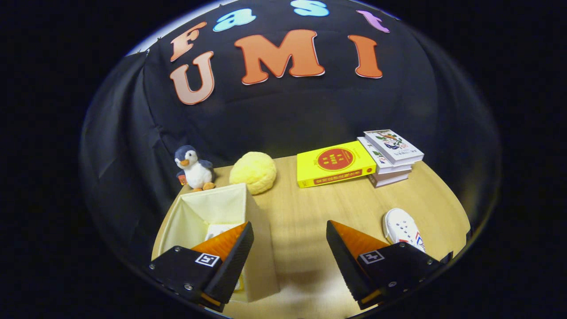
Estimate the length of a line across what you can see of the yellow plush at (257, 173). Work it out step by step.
Physical size ≈ 14.2 cm
Opposite edges: (235, 162), (273, 181)
Apparent size = sqrt((273 - 235)^2 + (181 - 162)^2) = 42 px
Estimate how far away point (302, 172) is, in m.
0.485
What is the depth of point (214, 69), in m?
0.463
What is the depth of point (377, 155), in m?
0.450
